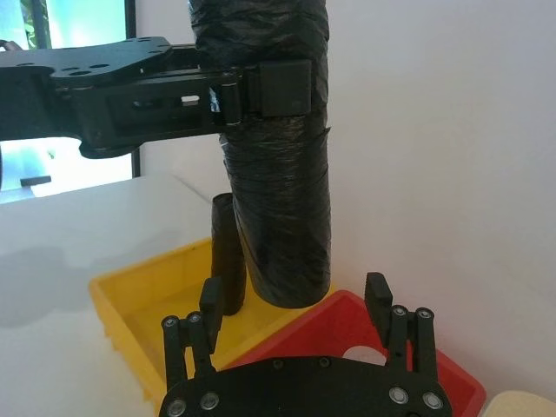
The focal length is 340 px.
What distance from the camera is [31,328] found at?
1.294 ft

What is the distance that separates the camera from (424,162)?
0.39 m

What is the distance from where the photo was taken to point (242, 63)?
12.2 centimetres

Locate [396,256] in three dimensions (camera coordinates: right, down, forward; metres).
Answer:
(0.154, 0.064, 0.450)

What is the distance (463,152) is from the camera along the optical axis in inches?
14.04

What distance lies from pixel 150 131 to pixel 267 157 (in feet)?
0.15

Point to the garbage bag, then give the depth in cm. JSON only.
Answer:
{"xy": [278, 201], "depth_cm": 15.0}

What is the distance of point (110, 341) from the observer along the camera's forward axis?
1.293ft

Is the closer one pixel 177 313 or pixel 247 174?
pixel 247 174

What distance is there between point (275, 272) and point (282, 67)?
96mm

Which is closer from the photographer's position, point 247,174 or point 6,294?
point 247,174

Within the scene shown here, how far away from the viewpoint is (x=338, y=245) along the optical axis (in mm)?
516

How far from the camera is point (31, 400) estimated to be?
1.087 ft

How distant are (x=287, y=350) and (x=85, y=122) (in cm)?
32.0

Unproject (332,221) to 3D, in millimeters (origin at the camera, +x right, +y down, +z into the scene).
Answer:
(80, 20, 520)

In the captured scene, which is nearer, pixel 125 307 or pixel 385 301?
pixel 385 301

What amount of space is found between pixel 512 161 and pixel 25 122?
0.38m

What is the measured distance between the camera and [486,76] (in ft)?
1.06
